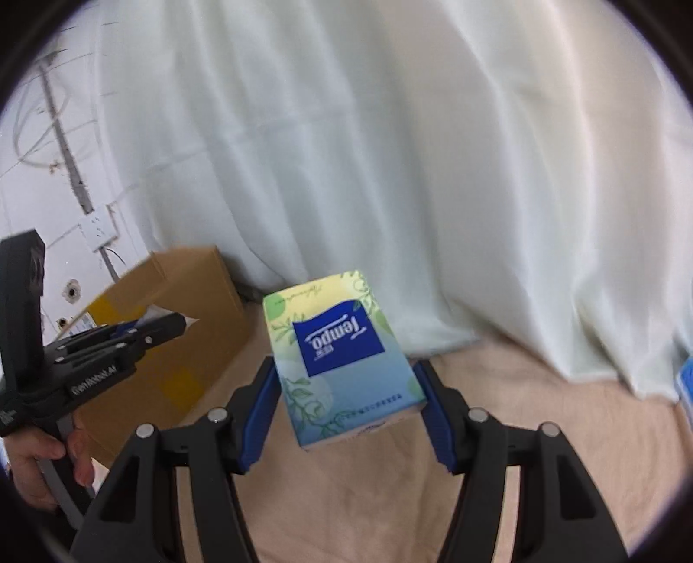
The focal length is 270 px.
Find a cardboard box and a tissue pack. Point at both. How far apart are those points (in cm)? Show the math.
Cardboard box: pixel (189, 282), depth ~ 30.1 cm
Tissue pack: pixel (347, 378), depth ~ 9.6 cm
Difference in the image plane ~ 20.8 cm
Depth difference = 30.1 - 9.6 = 20.5 cm
Straight-line distance = sqrt(difference in the image plane**2 + depth difference**2) = sqrt(20.8**2 + 20.5**2) = 29.2 cm
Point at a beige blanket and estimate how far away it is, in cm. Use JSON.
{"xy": [376, 497], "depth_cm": 18.5}
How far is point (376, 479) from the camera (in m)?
0.201
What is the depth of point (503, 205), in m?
0.154
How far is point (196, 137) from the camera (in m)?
0.268
